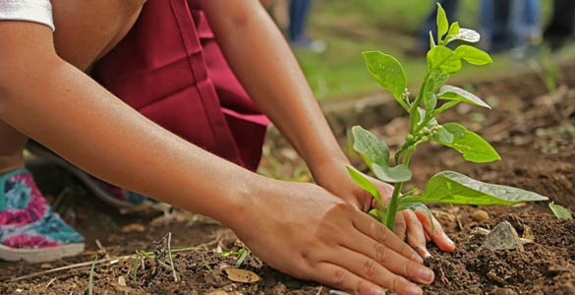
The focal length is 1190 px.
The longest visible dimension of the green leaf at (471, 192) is 0.134 m.
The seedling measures 0.198 m across.
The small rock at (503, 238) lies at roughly 1.224 m from the camera.
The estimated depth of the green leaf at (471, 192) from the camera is 1.131 m.
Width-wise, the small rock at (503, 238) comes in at 0.035 m.
